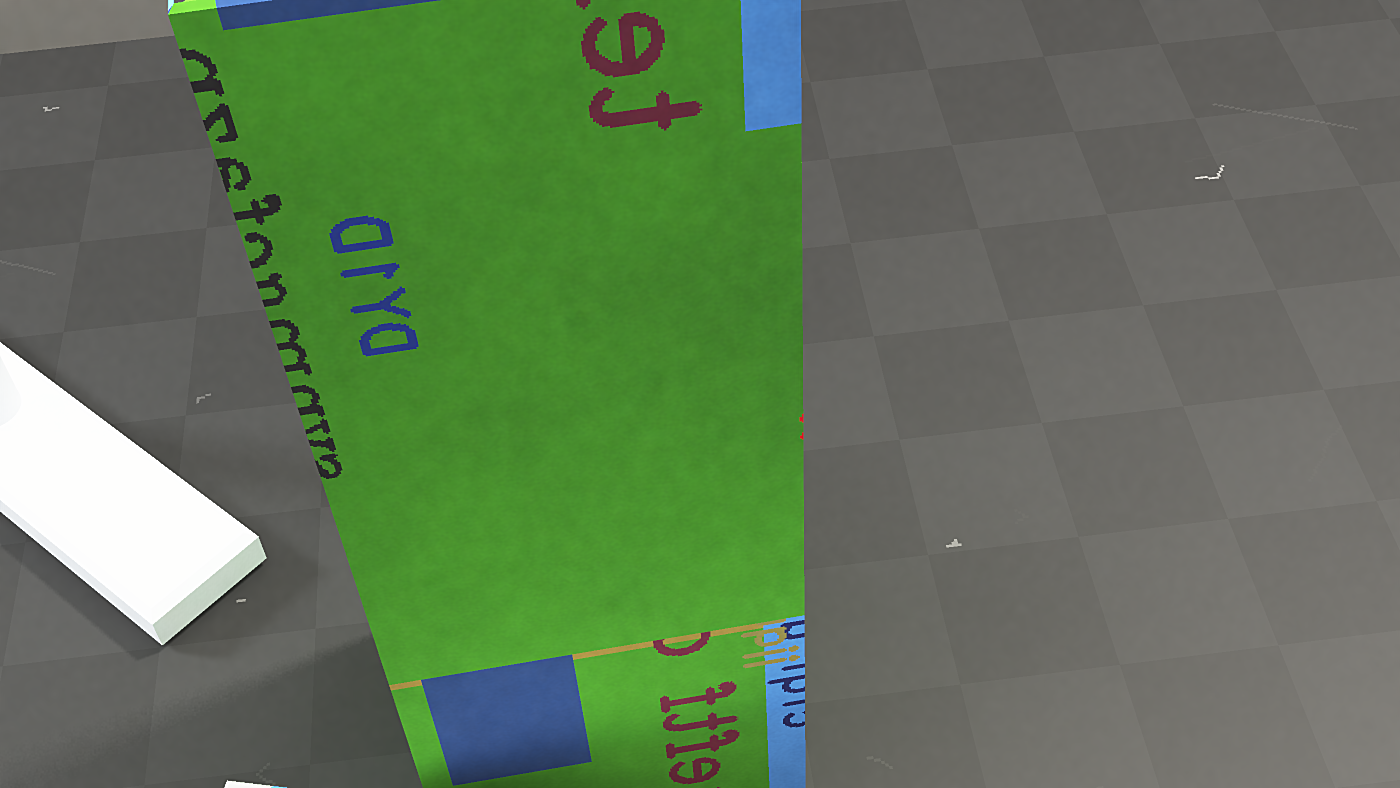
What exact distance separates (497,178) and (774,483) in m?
0.077

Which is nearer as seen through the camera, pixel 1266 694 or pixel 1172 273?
pixel 1266 694

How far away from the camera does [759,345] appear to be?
0.250 m

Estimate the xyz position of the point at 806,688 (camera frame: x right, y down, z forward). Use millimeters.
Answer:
(23, 62, 372)

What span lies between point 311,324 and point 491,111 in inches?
1.64

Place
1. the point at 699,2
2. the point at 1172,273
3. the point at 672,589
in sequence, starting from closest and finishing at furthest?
the point at 699,2, the point at 672,589, the point at 1172,273

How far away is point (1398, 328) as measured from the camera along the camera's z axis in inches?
17.06

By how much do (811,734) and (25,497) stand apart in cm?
18.7

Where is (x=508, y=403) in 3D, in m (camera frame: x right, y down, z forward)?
(-0.027, 0.001, 0.250)

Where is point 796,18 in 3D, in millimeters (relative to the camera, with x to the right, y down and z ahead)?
(11, -45, 209)

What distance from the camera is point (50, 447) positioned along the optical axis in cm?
41.2

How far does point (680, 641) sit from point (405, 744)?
0.309 feet

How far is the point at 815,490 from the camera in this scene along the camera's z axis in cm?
40.8

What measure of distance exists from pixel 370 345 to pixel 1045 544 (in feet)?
0.667

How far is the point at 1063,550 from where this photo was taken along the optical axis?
39.3cm

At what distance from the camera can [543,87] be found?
210mm

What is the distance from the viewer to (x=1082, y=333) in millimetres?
437

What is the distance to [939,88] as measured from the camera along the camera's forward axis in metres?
0.504

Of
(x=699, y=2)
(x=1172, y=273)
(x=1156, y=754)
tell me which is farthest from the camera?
(x=1172, y=273)

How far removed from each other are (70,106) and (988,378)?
282 mm

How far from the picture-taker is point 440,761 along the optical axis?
1.037ft
